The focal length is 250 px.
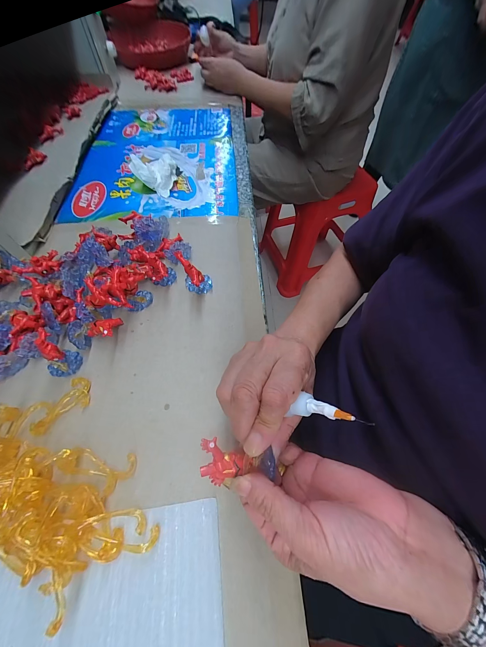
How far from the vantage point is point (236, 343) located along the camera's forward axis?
0.294m

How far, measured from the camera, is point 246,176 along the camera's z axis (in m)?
0.475

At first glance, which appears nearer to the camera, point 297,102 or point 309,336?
point 309,336

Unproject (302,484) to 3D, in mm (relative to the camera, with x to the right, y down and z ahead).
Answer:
(48, 131, 200)

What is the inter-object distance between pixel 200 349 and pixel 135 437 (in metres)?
0.109

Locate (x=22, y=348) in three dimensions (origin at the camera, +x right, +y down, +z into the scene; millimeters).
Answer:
(-235, 26, 262)

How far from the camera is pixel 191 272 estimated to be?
298 millimetres

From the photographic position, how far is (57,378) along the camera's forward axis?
27.0 cm

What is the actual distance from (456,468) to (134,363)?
298 mm

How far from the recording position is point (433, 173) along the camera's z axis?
7.98 inches

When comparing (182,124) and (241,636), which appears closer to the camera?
(241,636)

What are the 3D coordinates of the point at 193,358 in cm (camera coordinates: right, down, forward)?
(-5.8, 4.1, 28.5)

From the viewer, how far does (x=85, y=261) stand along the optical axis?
13.17 inches

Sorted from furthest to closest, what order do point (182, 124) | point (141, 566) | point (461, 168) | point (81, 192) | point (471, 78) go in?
point (471, 78) > point (182, 124) > point (81, 192) > point (141, 566) > point (461, 168)

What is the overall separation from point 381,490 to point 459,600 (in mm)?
58

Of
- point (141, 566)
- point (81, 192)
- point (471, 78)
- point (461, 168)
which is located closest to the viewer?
point (461, 168)

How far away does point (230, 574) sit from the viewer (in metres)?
0.194

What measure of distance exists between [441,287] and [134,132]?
25.60 inches

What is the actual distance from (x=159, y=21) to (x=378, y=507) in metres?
1.284

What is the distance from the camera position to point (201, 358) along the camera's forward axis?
0.285 metres

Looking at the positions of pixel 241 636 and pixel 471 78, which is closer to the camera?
pixel 241 636

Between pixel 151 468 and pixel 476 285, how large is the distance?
298mm

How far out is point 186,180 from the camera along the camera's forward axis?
451 millimetres
